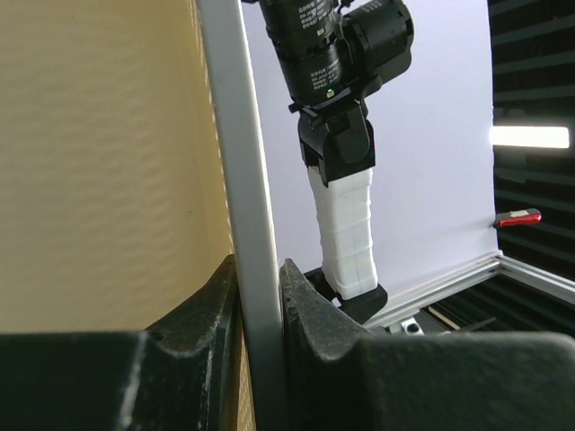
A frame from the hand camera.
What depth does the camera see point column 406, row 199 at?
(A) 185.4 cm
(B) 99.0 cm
(B)
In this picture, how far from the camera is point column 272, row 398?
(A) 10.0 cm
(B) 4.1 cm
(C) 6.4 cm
(A)
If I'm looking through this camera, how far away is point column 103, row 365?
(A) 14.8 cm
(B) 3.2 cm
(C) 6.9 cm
(B)
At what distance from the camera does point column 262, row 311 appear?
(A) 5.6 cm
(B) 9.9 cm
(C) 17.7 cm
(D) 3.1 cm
(B)
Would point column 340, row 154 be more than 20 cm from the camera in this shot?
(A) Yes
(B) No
(A)
